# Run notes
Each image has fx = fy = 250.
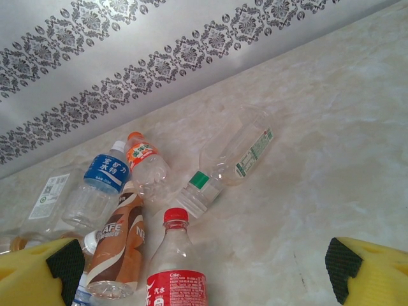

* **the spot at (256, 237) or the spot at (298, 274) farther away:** the spot at (256, 237)
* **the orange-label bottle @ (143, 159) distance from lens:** 14.8 inches
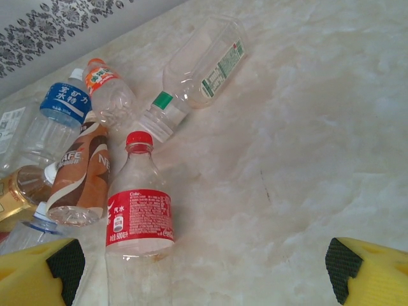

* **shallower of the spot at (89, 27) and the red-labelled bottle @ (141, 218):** the red-labelled bottle @ (141, 218)
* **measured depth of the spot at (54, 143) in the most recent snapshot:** 14.8 inches
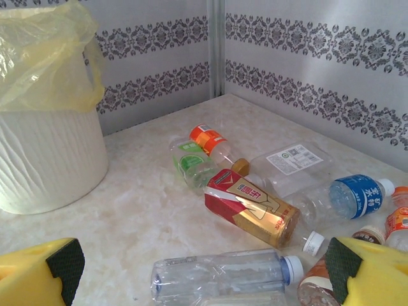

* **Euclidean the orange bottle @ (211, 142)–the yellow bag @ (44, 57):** 12.1 inches
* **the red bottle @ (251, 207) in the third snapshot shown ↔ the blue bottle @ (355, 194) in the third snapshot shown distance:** 6.3 inches
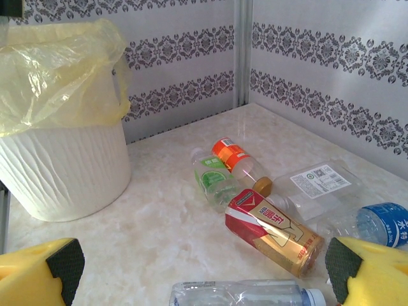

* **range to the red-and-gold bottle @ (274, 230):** 13.7 inches
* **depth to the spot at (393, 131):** 19.7 inches
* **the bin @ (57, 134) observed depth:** 14.3 inches
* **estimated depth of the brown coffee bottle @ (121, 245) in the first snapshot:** 11.9 inches
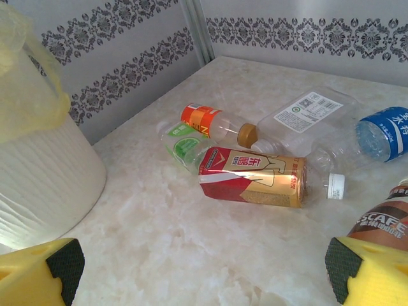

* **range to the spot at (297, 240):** 11.9 inches
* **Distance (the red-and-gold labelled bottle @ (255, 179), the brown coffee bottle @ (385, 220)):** 5.4 inches
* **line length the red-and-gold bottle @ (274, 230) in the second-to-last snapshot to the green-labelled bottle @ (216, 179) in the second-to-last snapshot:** 5.6 inches
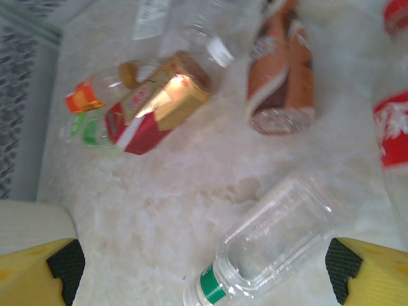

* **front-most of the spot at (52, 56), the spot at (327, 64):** the spot at (327, 64)
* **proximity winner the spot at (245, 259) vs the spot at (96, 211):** the spot at (245, 259)
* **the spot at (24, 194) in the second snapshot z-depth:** 12.3 inches
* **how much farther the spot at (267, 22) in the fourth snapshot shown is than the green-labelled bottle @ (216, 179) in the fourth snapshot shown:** 8.9 inches
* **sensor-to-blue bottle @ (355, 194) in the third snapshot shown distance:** 14.7 inches
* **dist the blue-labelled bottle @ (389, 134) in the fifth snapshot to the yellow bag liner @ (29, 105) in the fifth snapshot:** 17.8 inches
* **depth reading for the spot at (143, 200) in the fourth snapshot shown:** 19.5 inches
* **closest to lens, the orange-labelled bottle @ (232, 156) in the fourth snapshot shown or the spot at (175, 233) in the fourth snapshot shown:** the spot at (175, 233) in the fourth snapshot shown
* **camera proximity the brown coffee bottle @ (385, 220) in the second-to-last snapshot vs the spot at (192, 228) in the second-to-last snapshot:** the brown coffee bottle @ (385, 220) in the second-to-last snapshot
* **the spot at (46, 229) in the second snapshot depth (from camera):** 11.4 inches
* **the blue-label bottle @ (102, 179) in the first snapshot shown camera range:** 15.9 inches
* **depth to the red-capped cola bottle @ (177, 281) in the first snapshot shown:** 9.3 inches
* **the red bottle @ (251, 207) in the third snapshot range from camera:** 14.1 inches
